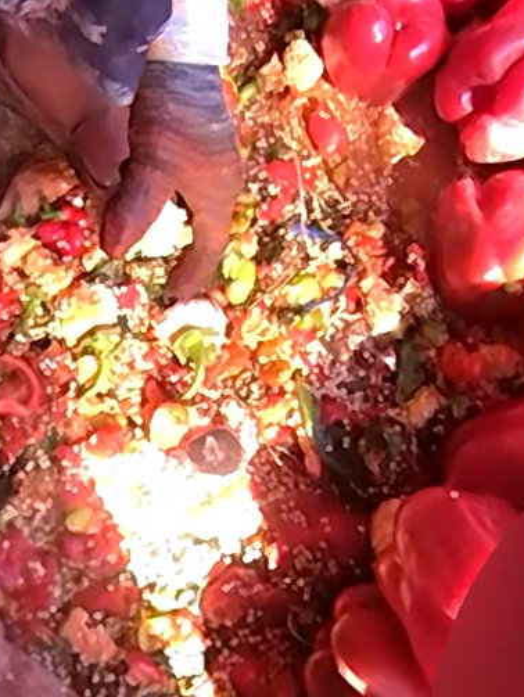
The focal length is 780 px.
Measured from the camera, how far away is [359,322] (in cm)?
54.8

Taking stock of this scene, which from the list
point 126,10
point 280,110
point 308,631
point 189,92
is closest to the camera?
point 126,10

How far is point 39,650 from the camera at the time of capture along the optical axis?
491 mm

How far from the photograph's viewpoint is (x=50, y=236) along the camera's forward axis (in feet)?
1.788

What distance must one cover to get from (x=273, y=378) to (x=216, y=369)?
1.58 inches

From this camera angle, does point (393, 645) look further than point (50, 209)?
No

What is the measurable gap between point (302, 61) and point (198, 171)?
9.50 inches

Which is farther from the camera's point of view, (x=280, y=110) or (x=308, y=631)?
(x=280, y=110)

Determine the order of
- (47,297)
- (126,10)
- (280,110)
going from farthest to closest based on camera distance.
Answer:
(280,110) > (47,297) > (126,10)

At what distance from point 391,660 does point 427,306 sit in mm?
240

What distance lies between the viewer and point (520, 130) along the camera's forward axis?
53.3cm

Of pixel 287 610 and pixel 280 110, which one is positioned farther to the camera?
pixel 280 110

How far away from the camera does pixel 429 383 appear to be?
53.9cm

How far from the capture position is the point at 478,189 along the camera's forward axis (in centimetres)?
55.1

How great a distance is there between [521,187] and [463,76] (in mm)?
87

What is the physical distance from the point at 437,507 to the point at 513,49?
0.996ft

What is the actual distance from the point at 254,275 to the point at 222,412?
10.0 cm

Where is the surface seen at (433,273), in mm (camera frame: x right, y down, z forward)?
(119, -53, 553)

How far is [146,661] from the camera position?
0.475m

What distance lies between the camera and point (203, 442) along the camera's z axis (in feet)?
1.673

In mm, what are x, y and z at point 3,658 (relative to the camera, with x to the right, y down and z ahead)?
(-160, 192, 478)

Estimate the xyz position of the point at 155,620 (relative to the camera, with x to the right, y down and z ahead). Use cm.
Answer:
(-6.6, 16.9, 48.7)

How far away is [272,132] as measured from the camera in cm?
61.6
